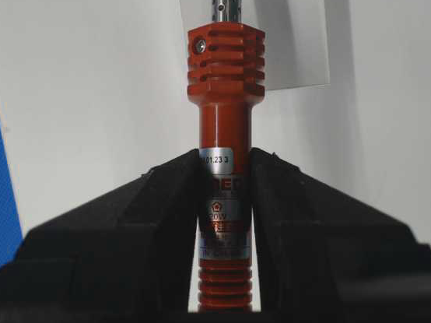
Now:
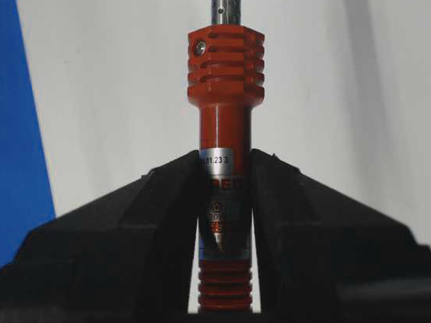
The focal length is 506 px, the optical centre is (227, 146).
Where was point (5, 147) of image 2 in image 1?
hidden
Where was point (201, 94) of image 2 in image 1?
moved
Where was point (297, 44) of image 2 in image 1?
hidden
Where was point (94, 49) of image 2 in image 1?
hidden
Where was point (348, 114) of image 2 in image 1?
hidden
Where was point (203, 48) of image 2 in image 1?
moved
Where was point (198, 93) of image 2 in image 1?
moved
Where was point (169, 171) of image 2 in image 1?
on the gripper
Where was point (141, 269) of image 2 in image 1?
on the gripper
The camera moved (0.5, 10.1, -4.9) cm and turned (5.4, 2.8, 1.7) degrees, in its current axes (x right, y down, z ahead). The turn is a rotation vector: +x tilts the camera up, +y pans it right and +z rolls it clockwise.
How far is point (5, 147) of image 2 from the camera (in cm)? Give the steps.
Match in image 1: hidden, so can't triangulate
Depth by eye ≈ 27.6 cm
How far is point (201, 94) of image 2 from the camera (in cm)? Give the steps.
Match in image 1: it moved, so can't triangulate
Depth by eye ≈ 15.4 cm
